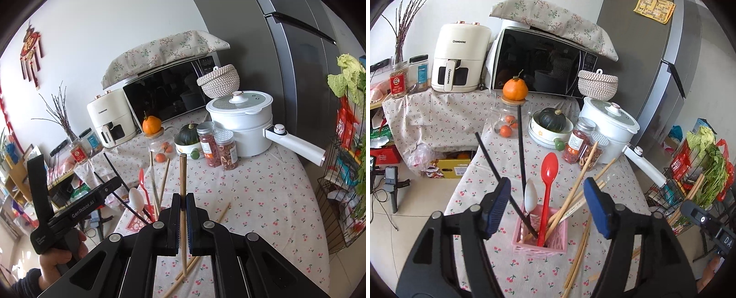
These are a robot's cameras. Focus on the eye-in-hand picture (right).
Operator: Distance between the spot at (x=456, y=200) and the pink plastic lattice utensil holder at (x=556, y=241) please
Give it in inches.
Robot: Close to 9.0 inches.
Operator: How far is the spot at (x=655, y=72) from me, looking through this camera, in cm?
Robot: I'd estimate 45.0 centimetres.
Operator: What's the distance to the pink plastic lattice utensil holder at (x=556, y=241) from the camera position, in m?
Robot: Close to 0.186 metres.
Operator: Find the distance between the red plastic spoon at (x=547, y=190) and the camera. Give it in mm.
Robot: Somewhere near 200 millimetres.
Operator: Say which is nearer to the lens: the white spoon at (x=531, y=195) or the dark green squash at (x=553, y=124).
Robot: The white spoon is closest.
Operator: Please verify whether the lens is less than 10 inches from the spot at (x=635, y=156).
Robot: No
